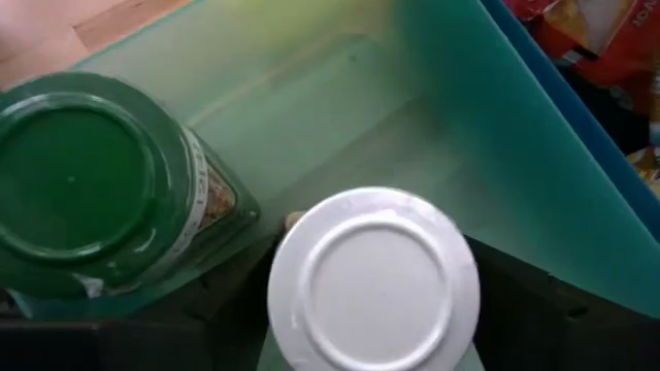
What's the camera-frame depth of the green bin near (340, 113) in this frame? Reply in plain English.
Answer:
Close to 0.182 m.
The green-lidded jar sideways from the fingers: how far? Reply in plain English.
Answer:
Something like 0.057 m left.
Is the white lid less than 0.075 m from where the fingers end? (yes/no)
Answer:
Yes
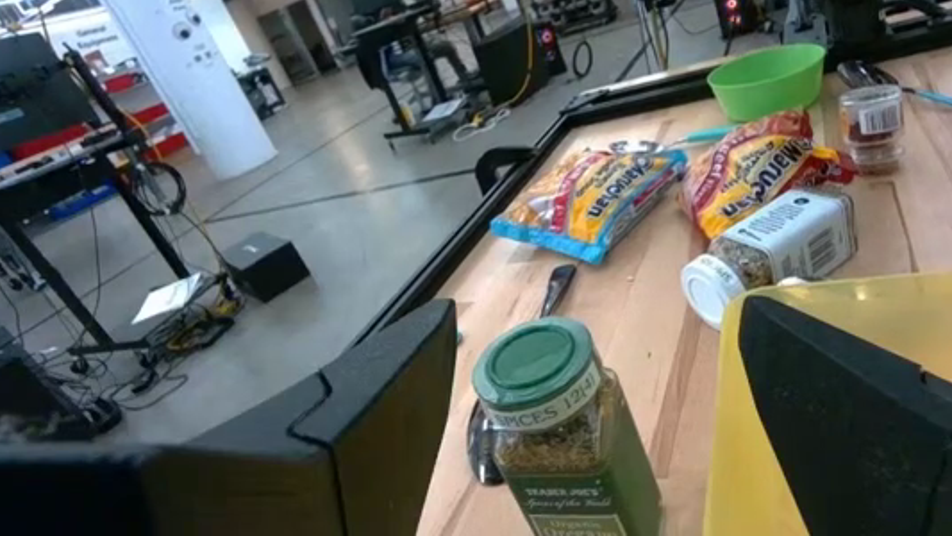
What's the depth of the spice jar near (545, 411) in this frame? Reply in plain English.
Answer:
Close to 0.198 m.
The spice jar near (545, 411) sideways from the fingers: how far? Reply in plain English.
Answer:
Something like 0.011 m left.
